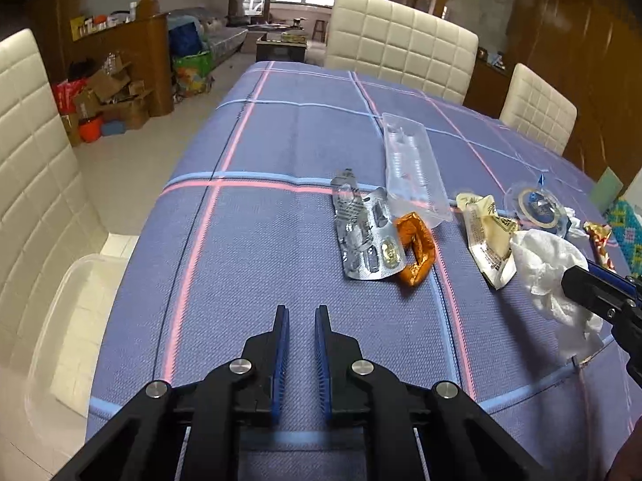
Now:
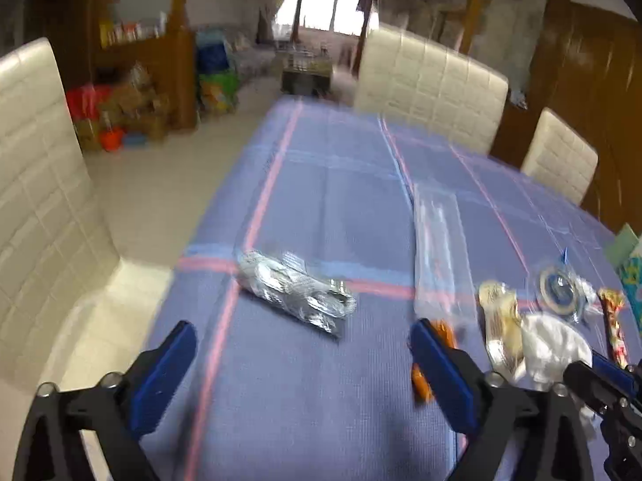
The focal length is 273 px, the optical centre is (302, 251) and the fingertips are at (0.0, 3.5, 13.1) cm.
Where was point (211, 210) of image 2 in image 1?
[190, 147]
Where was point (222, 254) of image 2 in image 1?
[200, 177]
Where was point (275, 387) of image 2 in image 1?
[253, 279]
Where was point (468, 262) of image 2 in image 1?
[440, 177]
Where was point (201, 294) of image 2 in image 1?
[180, 207]
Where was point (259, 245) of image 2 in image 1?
[234, 167]
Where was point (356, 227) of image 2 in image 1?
[328, 152]
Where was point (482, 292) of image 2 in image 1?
[459, 200]
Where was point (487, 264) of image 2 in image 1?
[462, 181]
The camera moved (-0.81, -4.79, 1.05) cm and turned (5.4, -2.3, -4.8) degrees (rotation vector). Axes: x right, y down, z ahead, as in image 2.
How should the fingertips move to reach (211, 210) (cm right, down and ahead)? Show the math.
Same point in image 1: (190, 147)
Lens distortion: too large to triangulate
Estimated depth ≈ 23.7 cm
Right of the camera ≈ -8.3 cm
Down from the camera ≈ -3.8 cm
From the fingertips = (right, down, depth) − fingertips = (-8.3, -3.8, 23.7) − (0.0, 3.5, 13.1) = (-8.3, -7.3, 10.6) cm
Between the fingers? no
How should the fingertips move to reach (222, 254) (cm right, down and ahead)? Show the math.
Same point in image 1: (200, 177)
Lens distortion: too large to triangulate
Estimated depth ≈ 19.6 cm
Right of the camera ≈ -6.0 cm
Down from the camera ≈ 0.2 cm
From the fingertips = (right, down, depth) − fingertips = (-6.0, 0.2, 19.6) − (0.0, 3.5, 13.1) = (-6.0, -3.3, 6.5) cm
Between the fingers? no
